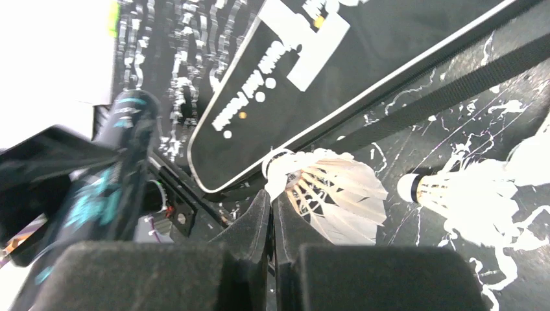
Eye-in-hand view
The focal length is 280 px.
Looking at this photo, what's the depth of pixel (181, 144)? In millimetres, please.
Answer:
492
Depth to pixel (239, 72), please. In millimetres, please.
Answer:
363
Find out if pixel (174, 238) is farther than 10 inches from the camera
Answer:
yes
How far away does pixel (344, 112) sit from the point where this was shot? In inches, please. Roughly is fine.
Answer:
11
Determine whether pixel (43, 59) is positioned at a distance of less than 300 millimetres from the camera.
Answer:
no
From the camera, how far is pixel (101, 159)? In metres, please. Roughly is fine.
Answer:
0.29
